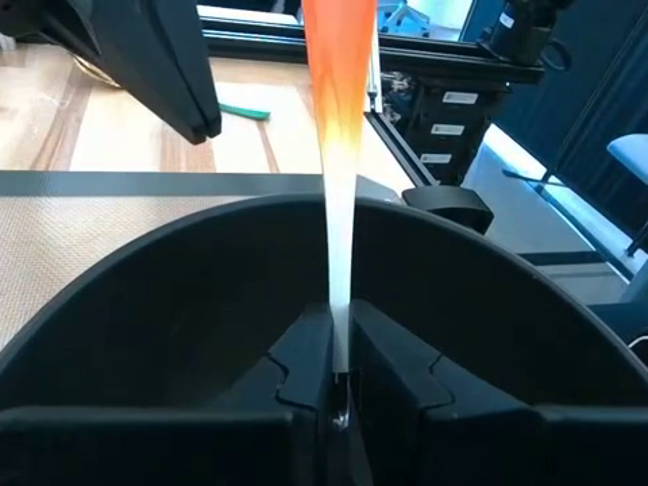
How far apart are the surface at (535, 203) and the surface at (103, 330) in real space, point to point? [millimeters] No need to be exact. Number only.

2222

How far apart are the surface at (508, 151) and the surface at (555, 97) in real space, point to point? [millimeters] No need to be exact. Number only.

359

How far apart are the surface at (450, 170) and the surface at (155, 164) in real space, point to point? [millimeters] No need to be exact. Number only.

437

